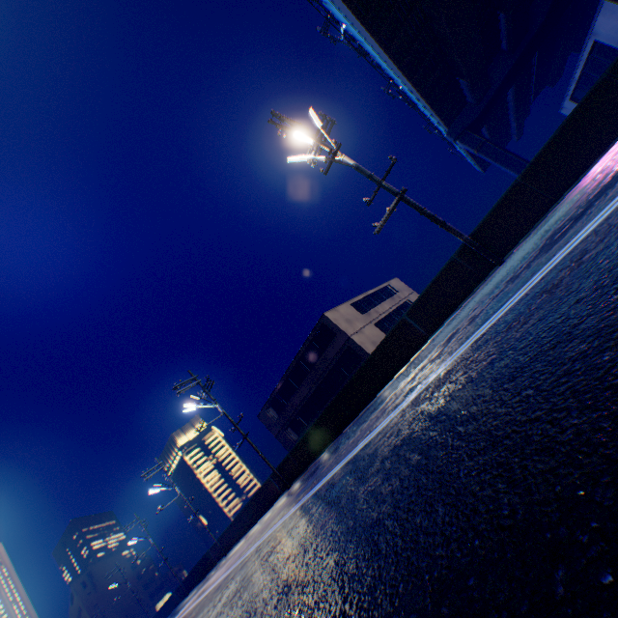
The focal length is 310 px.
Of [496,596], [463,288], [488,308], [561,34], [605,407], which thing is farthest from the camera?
[561,34]

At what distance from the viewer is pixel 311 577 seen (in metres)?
2.08

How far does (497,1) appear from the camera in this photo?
27.0 meters

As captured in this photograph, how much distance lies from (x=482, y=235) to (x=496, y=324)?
8155 millimetres

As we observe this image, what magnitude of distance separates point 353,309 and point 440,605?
95.1ft

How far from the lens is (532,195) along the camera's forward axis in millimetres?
9117

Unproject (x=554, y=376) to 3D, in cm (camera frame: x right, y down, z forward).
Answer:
(107, 29, 135)

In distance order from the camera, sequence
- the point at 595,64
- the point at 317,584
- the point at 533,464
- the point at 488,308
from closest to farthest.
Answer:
the point at 533,464 → the point at 317,584 → the point at 488,308 → the point at 595,64

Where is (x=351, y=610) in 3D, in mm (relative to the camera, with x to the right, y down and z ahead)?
(180, 1266, 1296)

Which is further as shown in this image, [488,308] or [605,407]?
[488,308]

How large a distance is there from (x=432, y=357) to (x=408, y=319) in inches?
240

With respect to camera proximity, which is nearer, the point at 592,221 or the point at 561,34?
the point at 592,221

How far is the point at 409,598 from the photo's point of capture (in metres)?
1.04

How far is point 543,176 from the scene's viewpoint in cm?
888

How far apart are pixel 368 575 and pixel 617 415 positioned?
48.0 inches

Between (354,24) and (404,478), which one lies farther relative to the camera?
(354,24)

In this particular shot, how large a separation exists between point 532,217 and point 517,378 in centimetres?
986

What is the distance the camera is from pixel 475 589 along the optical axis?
0.83 m

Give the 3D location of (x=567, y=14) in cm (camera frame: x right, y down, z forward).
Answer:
(3754, -4287, 4491)

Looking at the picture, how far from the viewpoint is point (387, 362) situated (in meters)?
13.0

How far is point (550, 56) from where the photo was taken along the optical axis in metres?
56.9

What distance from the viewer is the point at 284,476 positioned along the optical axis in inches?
732

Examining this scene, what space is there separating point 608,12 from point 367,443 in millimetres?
23298
